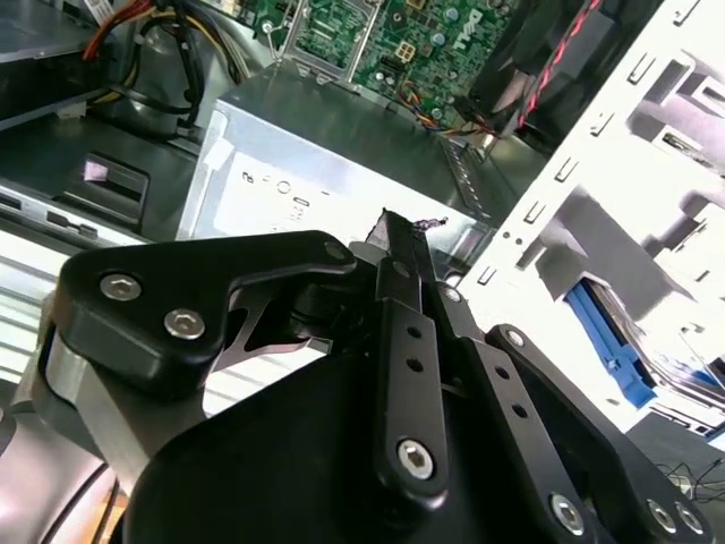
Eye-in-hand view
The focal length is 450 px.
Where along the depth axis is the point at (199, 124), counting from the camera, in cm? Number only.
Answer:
34.6
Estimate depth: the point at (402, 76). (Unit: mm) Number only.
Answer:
312
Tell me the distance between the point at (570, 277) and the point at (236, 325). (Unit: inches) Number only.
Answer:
13.4
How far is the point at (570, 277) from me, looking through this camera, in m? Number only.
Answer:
0.372
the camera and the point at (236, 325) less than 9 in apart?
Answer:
Yes
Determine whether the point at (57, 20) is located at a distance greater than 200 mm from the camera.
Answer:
Yes
